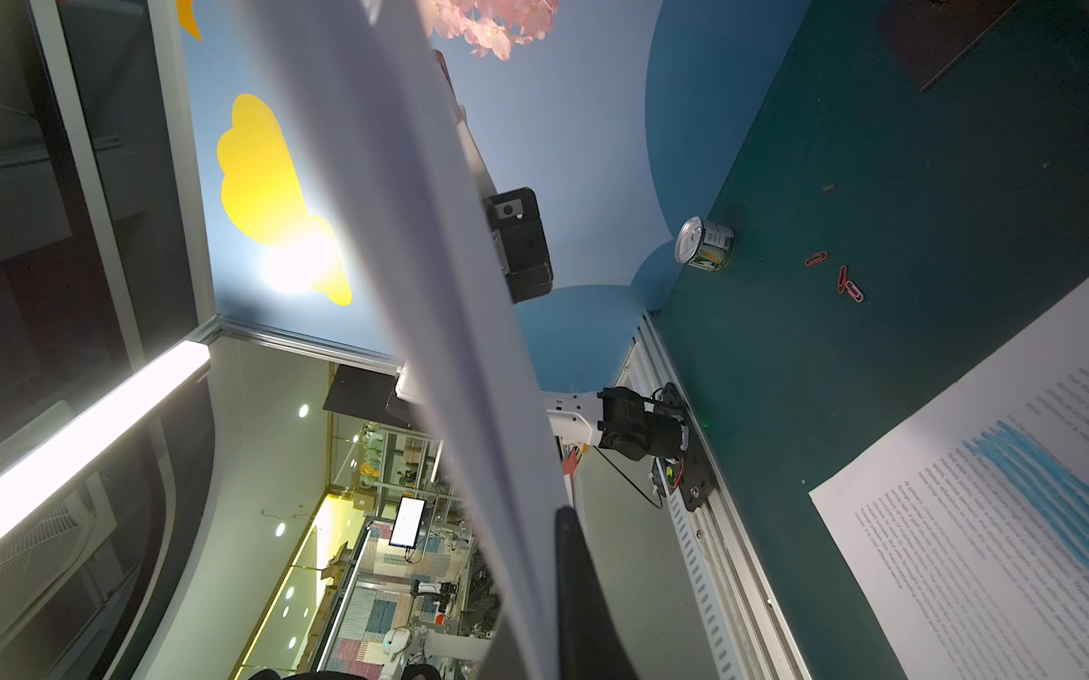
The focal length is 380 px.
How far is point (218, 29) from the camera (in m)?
0.628
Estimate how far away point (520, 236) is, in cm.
24.4
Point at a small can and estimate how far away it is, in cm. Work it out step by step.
Pixel: (705, 239)
Opposite edges: (678, 236), (732, 254)
Size in pixels = sqrt((732 - 678)**2 + (254 - 236)**2) = 57 px
Real size ~ 9.2 cm
Depth = focal length * real size / size in pixels = 380 * 9.2 / 57 = 61.3 cm
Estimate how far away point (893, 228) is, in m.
0.370
